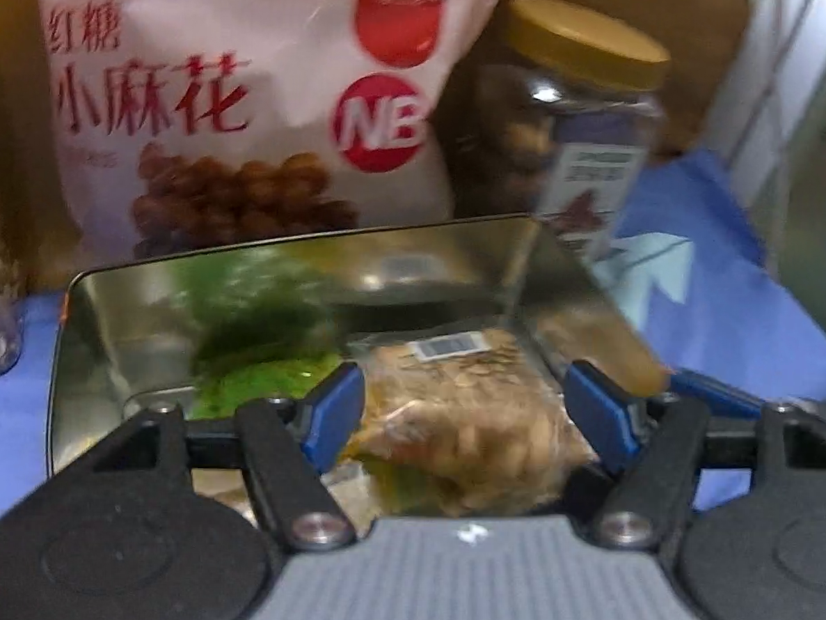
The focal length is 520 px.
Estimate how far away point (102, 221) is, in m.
0.205
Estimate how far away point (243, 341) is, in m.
0.208
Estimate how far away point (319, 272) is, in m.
0.208
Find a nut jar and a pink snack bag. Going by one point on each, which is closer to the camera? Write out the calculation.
Nut jar: at (569, 117), depth ~ 24.7 cm
Pink snack bag: at (256, 28), depth ~ 18.2 cm
Comparison: 18.2 < 24.7
Answer: pink snack bag
